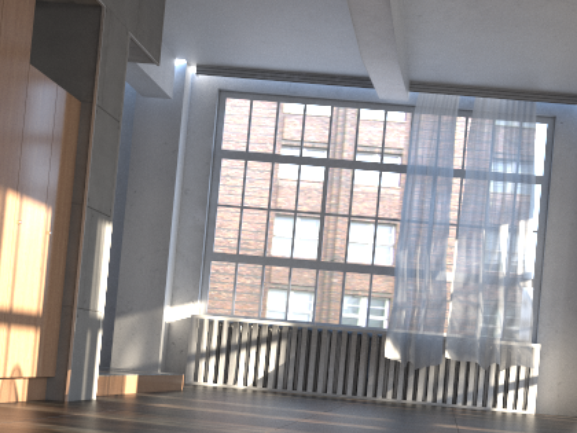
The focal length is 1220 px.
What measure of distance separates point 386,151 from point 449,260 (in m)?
1.59

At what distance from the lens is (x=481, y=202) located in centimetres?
1501

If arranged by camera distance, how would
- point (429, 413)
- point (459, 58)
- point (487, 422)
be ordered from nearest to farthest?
point (487, 422) → point (429, 413) → point (459, 58)

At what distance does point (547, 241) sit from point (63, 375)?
27.1 ft

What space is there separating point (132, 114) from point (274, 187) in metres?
2.04

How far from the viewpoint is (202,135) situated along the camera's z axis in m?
15.8

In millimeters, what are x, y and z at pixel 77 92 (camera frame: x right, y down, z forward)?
(-1430, -832, 8632)

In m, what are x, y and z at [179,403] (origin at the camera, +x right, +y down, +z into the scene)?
(-0.84, 1.45, 9.45)

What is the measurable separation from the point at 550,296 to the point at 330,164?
10.6 ft

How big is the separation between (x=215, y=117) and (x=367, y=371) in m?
3.76

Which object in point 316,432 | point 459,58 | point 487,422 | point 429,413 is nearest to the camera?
point 316,432

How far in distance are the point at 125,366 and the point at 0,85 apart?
27.7 feet

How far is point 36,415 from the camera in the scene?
6.58m

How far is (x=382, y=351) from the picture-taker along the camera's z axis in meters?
14.8

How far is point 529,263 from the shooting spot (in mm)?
14728

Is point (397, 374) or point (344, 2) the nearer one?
point (344, 2)

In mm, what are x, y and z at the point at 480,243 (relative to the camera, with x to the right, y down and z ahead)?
(2355, 330, 14873)

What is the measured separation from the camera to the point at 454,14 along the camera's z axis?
12.3 meters

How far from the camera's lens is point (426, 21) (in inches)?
496

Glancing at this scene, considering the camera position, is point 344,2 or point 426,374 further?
point 426,374

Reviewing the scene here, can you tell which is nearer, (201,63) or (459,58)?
(459,58)

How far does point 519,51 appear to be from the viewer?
1332cm

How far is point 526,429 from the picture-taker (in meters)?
9.90
